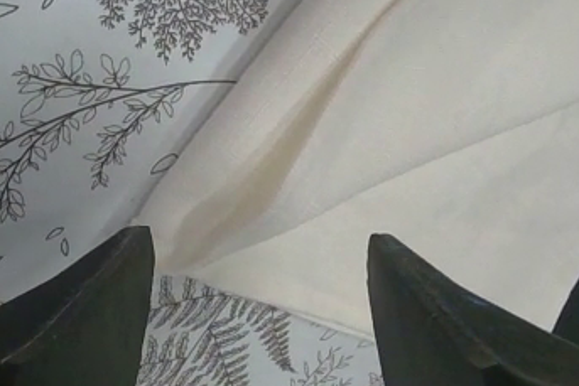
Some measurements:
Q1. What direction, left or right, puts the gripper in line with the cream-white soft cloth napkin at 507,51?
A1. right

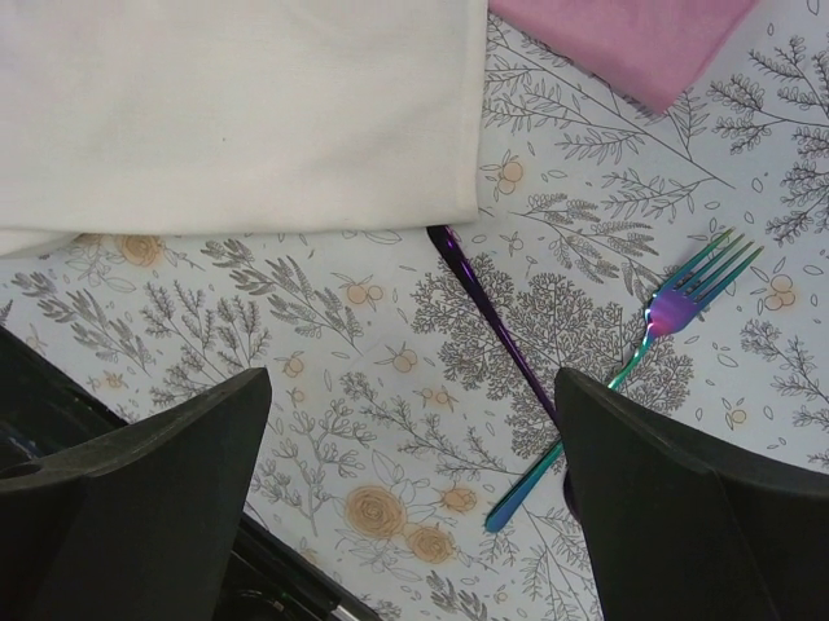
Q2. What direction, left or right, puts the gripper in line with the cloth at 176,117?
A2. left

